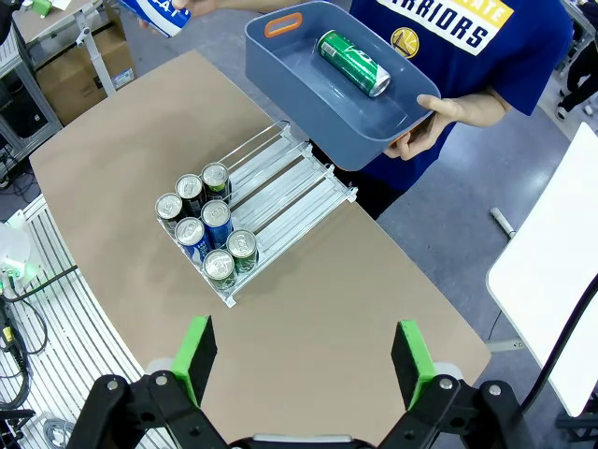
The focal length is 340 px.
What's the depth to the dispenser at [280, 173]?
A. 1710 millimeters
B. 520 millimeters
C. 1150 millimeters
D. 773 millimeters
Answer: D
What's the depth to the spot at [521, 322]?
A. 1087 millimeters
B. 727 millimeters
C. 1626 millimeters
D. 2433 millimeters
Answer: B
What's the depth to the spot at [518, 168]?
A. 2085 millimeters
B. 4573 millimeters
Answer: A
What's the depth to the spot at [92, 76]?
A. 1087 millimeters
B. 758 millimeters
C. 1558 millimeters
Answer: C
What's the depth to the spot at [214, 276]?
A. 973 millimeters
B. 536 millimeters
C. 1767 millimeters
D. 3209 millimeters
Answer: B
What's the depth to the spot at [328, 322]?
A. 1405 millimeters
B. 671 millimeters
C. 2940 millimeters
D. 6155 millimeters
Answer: B
